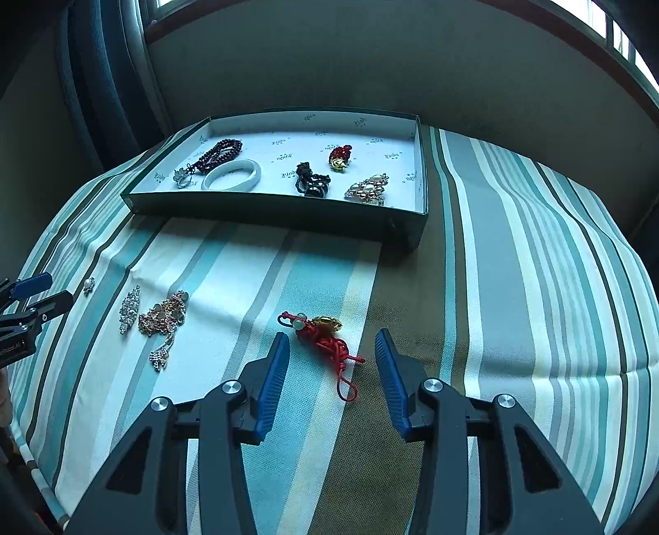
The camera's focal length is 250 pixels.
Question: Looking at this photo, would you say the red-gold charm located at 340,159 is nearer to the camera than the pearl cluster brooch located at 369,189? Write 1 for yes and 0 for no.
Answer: 0

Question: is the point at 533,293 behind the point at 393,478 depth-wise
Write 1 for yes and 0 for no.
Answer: 1

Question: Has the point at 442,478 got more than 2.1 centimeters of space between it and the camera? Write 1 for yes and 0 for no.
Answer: 1

